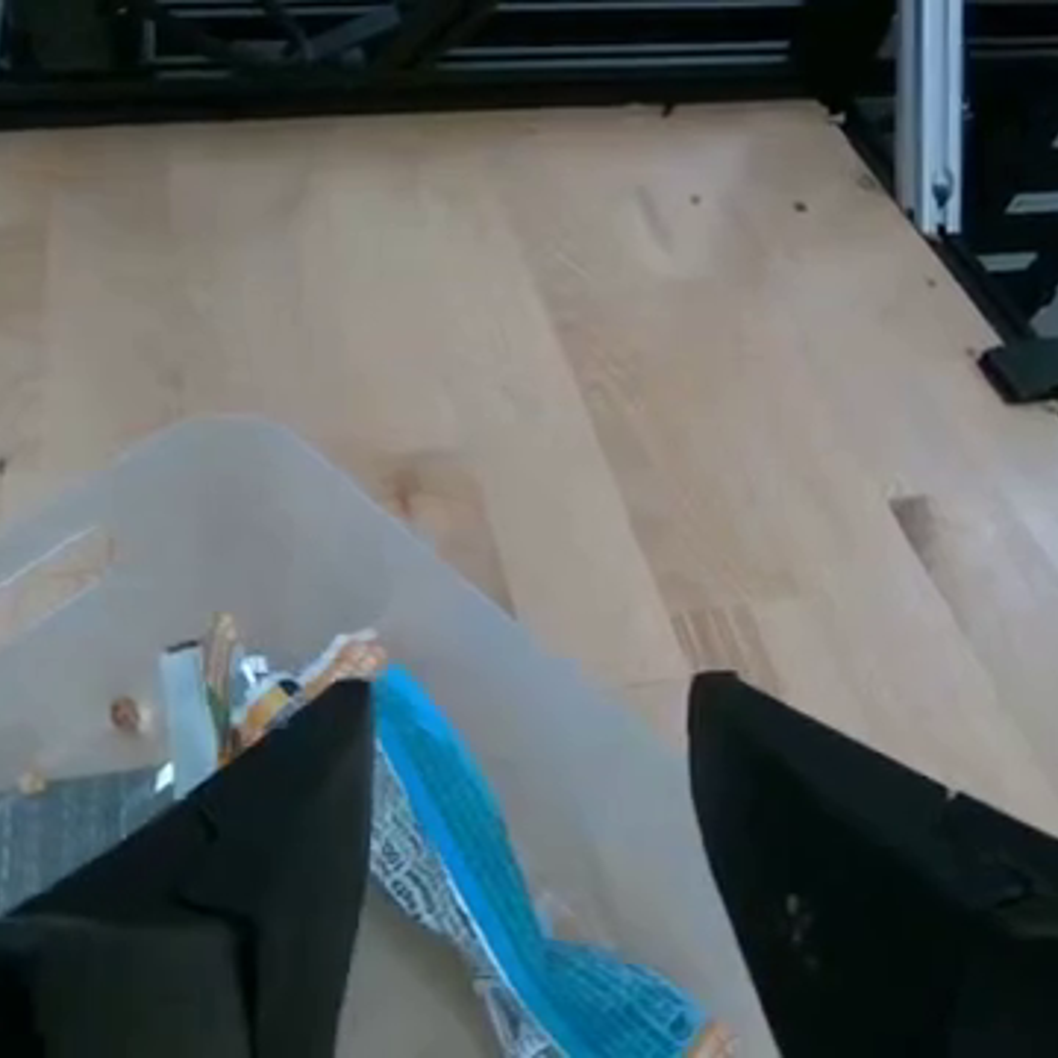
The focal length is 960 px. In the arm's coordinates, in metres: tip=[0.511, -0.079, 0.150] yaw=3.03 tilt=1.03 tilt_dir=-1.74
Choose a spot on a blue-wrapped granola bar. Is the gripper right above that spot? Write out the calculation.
Blue-wrapped granola bar: at (474, 880)
Where the gripper would land: (425, 1007)
Gap right in the picture ~ 0.007 m
Gap up in the picture ~ 0.017 m
Picture right, in the arm's axes = (cos(yaw), sin(yaw)) = (cos(3.03), sin(3.03)) = (-0.994, 0.111)
Picture up, in the arm's axes = (-sin(yaw), cos(yaw)) = (-0.111, -0.994)
Move = gap right * picture right + gap up * picture up = 0.007 * (-0.994, 0.111) + 0.017 * (-0.111, -0.994) = (-0.009, -0.016) m
Goal = tip + move = (0.511, -0.079) + (-0.009, -0.016) = (0.502, -0.095) m
Distance to move = sqrt((-0.009)**2 + (-0.016)**2) = 0.018 m
Lined up (within 0.02 m)? 0.018 < 0.02, so yes
